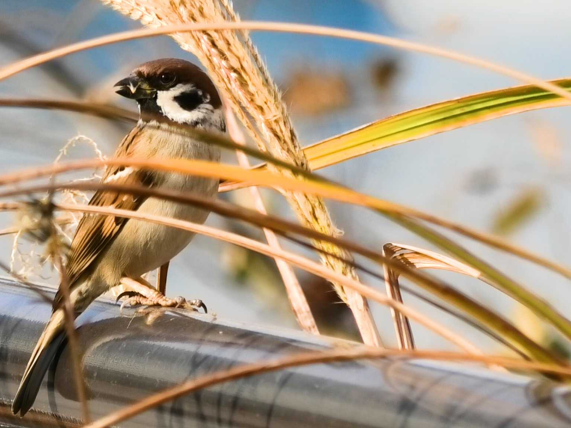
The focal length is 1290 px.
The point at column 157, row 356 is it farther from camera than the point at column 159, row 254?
no
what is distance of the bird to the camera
It's roughly 16.8 in from the lens.
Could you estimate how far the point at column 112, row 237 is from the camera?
Depth: 17.0 in.
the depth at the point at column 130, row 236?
About 16.9 in from the camera.
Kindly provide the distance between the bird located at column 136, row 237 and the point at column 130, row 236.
Around 0.1 in.
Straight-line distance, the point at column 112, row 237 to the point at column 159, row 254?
Looks like 0.8 in.
